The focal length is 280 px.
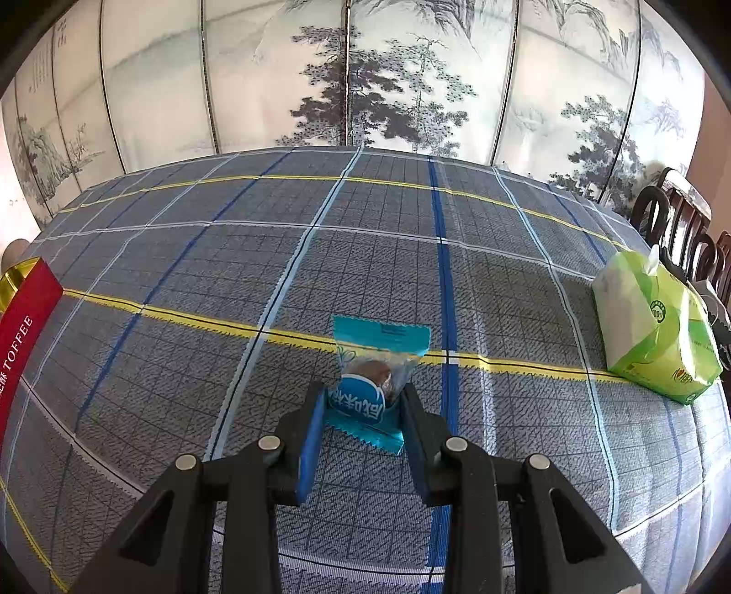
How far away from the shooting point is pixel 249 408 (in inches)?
4.74

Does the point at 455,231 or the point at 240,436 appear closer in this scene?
the point at 240,436

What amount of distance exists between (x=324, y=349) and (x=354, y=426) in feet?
0.159

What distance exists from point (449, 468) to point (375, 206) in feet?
0.744

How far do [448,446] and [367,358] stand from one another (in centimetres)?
4.7

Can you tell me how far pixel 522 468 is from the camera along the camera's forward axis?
0.202 feet

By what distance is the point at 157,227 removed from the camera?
0.753ft

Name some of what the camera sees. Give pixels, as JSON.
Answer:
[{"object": "green tissue pack", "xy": [657, 324]}]

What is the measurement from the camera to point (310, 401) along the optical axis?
9.3 centimetres

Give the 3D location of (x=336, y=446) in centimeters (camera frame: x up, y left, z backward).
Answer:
(-5.6, 1.0, -11.1)

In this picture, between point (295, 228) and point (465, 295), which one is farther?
point (295, 228)

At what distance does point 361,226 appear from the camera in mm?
220

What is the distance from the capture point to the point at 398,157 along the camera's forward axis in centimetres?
34.7

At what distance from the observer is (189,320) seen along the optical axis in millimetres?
153

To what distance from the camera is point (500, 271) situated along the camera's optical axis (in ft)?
0.626

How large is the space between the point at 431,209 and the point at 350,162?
0.150 metres

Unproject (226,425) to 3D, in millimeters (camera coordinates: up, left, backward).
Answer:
(-51, 63, -114)

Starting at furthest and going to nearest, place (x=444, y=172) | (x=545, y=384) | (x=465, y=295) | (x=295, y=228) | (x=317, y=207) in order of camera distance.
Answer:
(x=444, y=172) → (x=317, y=207) → (x=295, y=228) → (x=465, y=295) → (x=545, y=384)
